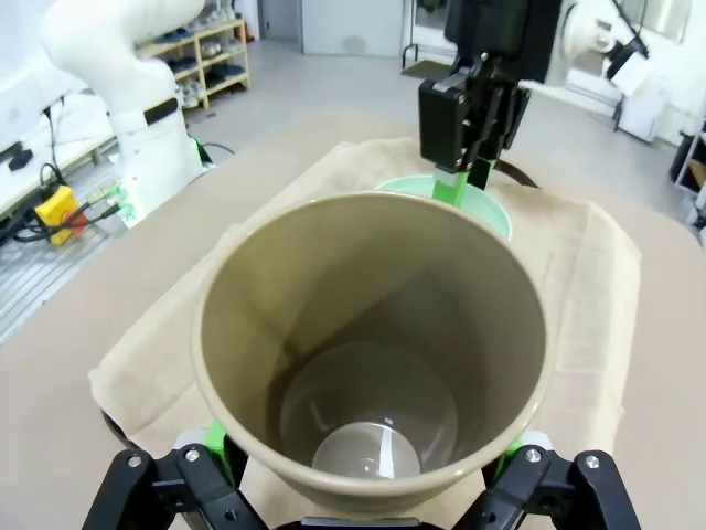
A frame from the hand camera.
What distance is there between point (394,351) and the cup at (375,332) (millimetres)? Tell me briefly.
Answer: Estimated: 12 mm.
What distance is there between point (674,361) and point (334,452) (millimetres)? Tell me briefly.
Answer: Estimated: 303 mm.
What distance is there between point (328,146) and point (92,231) (millimetres)? Tell me briefly.
Answer: Estimated: 451 mm.
What distance is there between point (351,42) and point (115,210) (millimetres)? Tell me briefly.
Answer: Estimated: 3658 mm.
please estimate depth for the cup at (375,332)
I need it in millimetres. Tell me briefly.
Answer: Around 161 mm.
is point (351,42) behind point (92,231) depth-wise
Answer: Yep.
Which is farther out, point (674,361) or point (328,146)? Tell me briefly.
Answer: Point (328,146), by depth.
Estimate the camera's range to point (115,210). I need it in millimetres. Tell me briefly.
Answer: About 558 mm from the camera.
